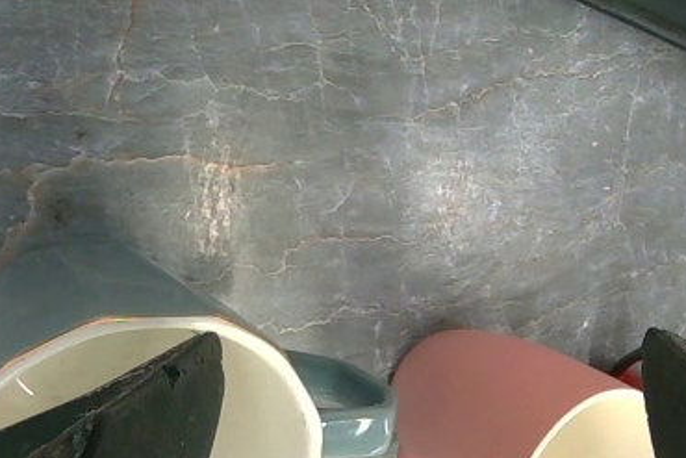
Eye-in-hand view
### Should a gripper that must stay clear of the whitish mug at column 234, row 455 avoid moving left from the pink mug at column 503, row 419, as seen by the camera?
yes

### Seen from the camera, in which direction would pushing the whitish mug at column 234, row 455 sideways never bring it nearer to the pink mug at column 503, row 419: left or right?
left

